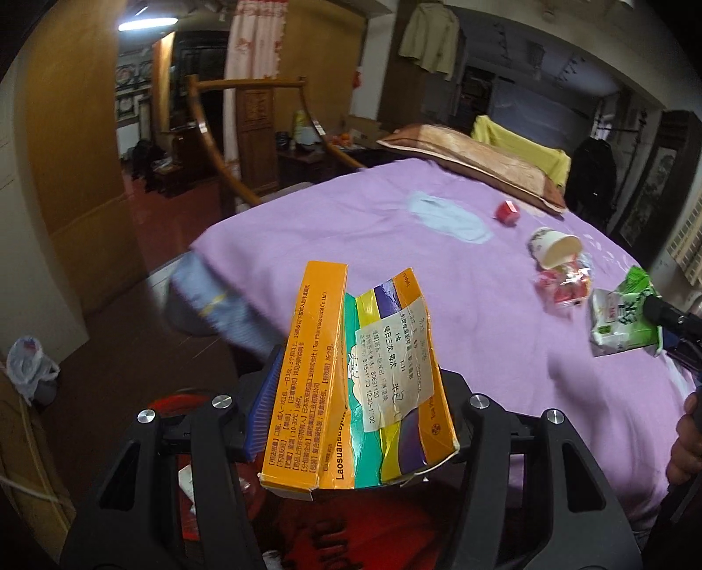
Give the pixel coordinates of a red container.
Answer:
(316,535)

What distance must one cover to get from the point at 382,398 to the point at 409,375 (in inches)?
0.52

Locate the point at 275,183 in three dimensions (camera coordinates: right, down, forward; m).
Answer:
(-0.312, -0.400, 1.028)

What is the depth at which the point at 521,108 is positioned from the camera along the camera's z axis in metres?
3.329

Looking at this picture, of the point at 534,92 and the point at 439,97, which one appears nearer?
the point at 439,97

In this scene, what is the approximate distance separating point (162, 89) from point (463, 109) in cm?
497.2

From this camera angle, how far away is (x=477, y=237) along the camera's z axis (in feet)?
1.246

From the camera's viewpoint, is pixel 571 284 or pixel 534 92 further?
pixel 534 92

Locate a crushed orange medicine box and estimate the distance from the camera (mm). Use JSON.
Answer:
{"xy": [334, 373], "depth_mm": 90}

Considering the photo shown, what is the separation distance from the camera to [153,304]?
43.24 inches

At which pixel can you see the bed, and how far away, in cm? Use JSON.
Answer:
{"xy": [460, 307], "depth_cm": 24.8}

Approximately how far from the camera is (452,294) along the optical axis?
0.262m

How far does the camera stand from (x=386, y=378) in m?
0.098

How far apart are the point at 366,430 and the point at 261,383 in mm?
40

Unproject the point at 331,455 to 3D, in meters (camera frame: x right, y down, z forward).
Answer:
(-0.007, 0.057, 0.075)

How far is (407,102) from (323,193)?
227.4cm

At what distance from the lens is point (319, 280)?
127mm

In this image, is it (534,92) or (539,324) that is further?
(534,92)

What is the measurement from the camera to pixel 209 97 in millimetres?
2580

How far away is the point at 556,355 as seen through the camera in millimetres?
219
